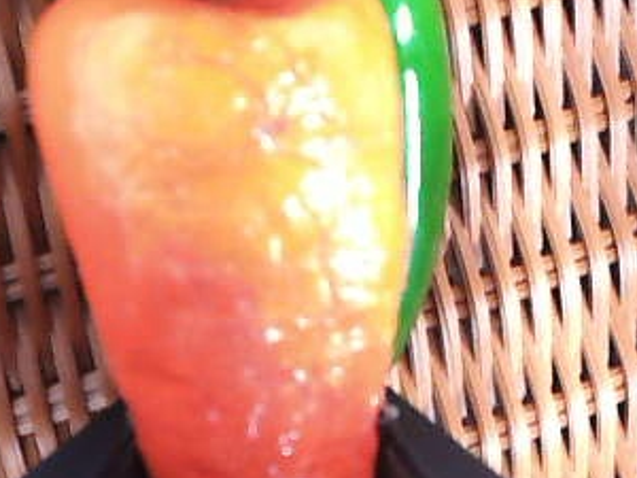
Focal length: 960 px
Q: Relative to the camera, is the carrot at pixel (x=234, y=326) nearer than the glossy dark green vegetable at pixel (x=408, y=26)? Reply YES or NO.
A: YES
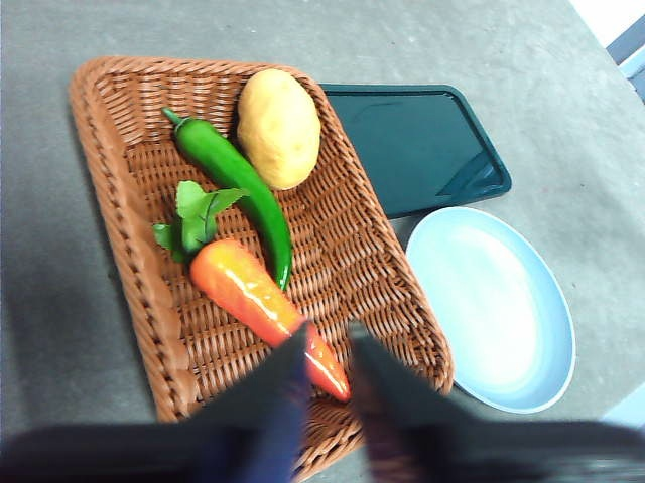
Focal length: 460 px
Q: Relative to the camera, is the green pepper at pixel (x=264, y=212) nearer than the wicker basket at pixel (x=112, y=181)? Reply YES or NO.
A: NO
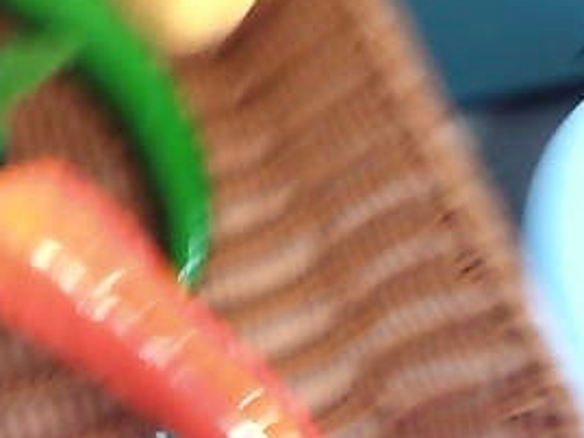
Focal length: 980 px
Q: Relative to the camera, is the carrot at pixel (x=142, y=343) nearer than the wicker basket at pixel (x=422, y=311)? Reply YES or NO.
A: YES
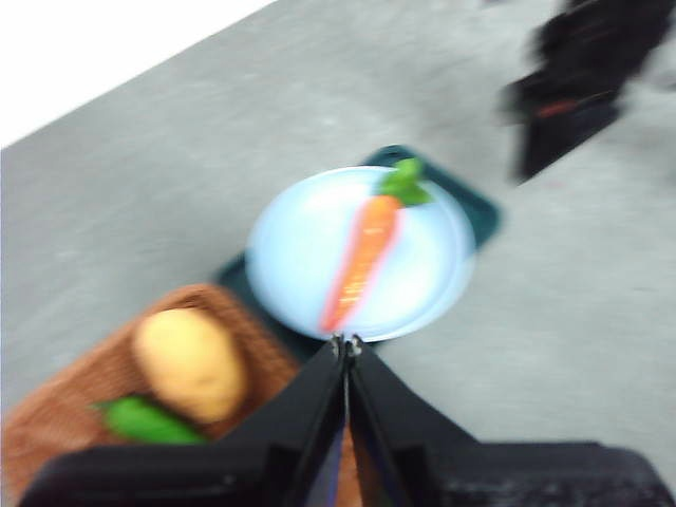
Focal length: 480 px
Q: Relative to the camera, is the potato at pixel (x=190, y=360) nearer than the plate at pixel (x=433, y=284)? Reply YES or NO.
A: YES
